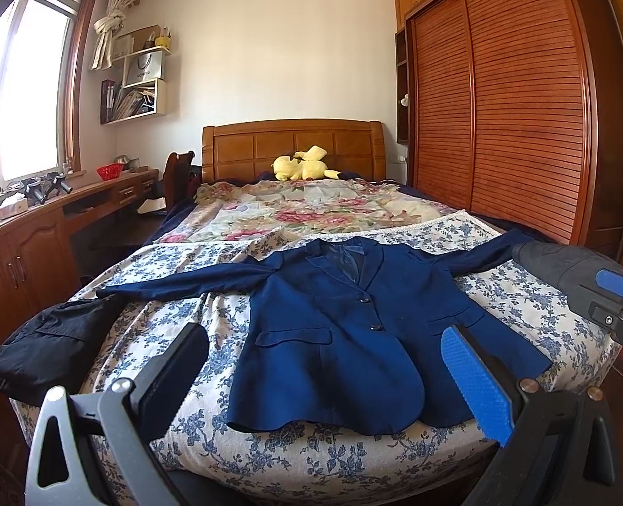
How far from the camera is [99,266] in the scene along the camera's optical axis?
116.0 cm

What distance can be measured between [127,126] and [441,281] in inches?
99.82

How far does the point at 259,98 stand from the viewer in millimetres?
1939

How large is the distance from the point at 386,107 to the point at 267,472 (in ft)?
8.10

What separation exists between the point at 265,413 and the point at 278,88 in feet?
7.34

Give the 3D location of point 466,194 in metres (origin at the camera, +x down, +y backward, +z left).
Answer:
(-0.310, -1.298, -0.828)

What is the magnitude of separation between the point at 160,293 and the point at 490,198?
1.35 metres

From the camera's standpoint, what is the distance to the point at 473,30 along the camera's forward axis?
0.88 m

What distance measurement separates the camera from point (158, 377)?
0.245ft

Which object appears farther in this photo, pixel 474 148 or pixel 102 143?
pixel 102 143

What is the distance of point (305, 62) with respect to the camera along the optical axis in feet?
6.13

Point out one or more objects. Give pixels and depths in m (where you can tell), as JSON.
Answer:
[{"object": "bed", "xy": [284, 460], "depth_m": 0.254}, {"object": "navy jacket", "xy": [351, 334], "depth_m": 0.465}, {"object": "headboard", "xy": [293, 145], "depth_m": 2.024}, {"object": "black garment", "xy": [49, 343]}]

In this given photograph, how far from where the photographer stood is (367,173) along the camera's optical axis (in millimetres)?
2136

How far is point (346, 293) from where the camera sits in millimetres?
609

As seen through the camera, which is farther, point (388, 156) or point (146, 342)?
point (388, 156)

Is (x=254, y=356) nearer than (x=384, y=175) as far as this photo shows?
Yes

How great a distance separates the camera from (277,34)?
174.3 cm

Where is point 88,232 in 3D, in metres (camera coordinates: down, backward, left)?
(-0.100, -1.155, 1.236)
